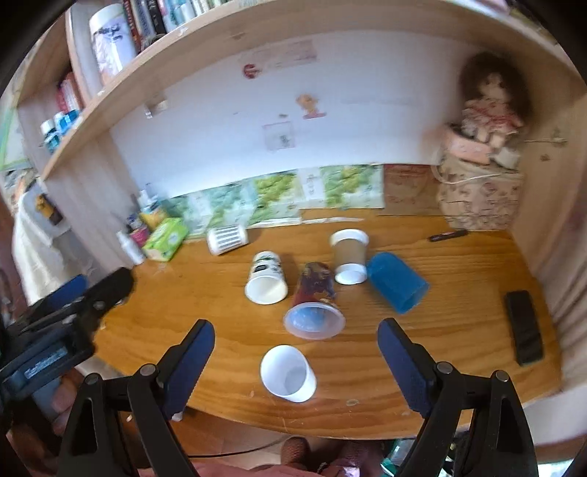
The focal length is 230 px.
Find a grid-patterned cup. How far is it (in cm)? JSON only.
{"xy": [226, 239], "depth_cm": 52.8}
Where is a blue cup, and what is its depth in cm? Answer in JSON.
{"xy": [396, 281], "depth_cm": 34.5}
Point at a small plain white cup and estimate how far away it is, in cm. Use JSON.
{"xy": [288, 373], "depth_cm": 30.4}
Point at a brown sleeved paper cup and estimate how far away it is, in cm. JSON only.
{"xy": [349, 255], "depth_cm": 39.7}
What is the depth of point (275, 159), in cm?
55.0
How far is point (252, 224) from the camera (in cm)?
62.0
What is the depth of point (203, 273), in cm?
53.4
